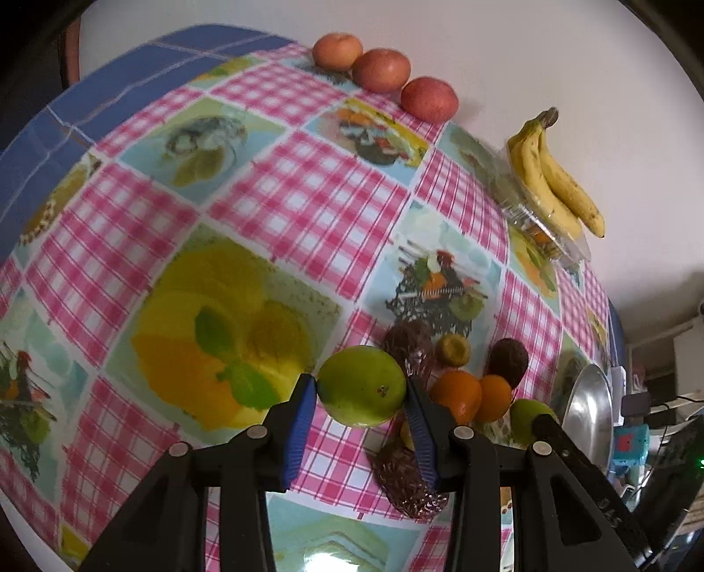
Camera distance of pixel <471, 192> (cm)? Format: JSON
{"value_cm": 27.7}
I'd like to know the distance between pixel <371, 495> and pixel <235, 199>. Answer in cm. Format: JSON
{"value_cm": 22.2}
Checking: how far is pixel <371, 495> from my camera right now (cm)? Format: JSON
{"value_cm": 14.4}
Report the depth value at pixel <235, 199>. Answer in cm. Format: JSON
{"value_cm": 16.8}
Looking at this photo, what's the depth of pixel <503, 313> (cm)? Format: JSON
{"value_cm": 23.3}
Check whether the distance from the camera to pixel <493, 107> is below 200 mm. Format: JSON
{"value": false}
